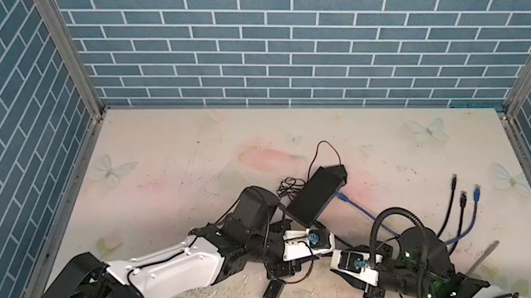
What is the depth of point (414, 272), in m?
0.690
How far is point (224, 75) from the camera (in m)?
1.201
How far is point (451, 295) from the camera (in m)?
0.663
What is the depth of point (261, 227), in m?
0.719
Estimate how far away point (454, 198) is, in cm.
104.7
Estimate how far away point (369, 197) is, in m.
1.064
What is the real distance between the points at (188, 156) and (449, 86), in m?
0.747
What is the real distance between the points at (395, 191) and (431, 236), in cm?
39.1
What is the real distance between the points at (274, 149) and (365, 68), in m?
0.329
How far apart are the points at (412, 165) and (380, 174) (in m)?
0.092
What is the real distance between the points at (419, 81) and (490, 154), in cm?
27.0
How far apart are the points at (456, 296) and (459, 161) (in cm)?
53.7
